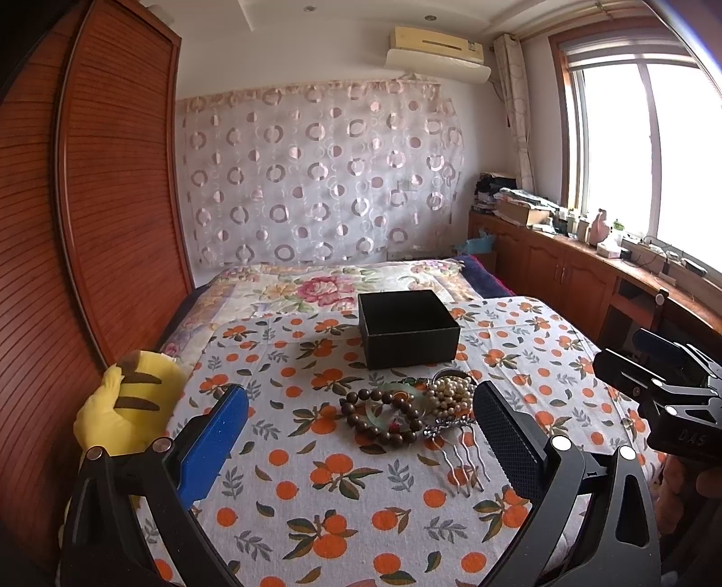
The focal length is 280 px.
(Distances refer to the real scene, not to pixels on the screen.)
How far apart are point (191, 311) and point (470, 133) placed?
2399 mm

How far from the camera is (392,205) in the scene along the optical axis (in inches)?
83.47

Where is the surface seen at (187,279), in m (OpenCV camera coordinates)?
(-0.866, -0.141, 1.193)

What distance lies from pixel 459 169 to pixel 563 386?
7.230 ft

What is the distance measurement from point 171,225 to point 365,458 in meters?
1.286

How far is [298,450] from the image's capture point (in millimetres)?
255

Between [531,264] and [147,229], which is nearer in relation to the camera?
[147,229]

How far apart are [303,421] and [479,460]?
195 mm

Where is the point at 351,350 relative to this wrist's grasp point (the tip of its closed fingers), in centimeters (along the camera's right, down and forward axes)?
(-1.3, 2.9, 28.2)

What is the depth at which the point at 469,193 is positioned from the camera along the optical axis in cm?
214.6

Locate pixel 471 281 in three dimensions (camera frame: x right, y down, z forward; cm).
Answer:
(57.0, -13.3, 134.2)

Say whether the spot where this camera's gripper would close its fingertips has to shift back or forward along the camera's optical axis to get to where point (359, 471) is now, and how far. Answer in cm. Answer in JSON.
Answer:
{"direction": "forward", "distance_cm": 10.2}

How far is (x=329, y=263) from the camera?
88.88 inches

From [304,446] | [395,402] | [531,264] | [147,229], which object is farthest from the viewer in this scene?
[531,264]

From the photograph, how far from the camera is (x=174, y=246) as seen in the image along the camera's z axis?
1062 mm

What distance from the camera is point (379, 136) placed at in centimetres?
184.9

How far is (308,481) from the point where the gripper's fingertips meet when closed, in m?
0.166

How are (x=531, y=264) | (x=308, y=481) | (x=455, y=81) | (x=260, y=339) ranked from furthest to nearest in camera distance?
1. (x=455, y=81)
2. (x=531, y=264)
3. (x=260, y=339)
4. (x=308, y=481)

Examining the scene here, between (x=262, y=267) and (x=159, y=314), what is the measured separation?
659 millimetres

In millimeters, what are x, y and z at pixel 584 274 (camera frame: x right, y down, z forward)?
(1196, -177, 1120)

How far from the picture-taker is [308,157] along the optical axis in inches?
73.08

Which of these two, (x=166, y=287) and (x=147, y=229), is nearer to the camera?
(x=147, y=229)

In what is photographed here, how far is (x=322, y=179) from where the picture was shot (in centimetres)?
195.2

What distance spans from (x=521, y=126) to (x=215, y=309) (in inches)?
96.00

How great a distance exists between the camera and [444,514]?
0.184 meters

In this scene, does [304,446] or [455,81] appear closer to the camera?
[304,446]

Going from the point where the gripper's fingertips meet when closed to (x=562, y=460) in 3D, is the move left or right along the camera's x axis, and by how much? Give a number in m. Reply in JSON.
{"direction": "right", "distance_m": 0.055}
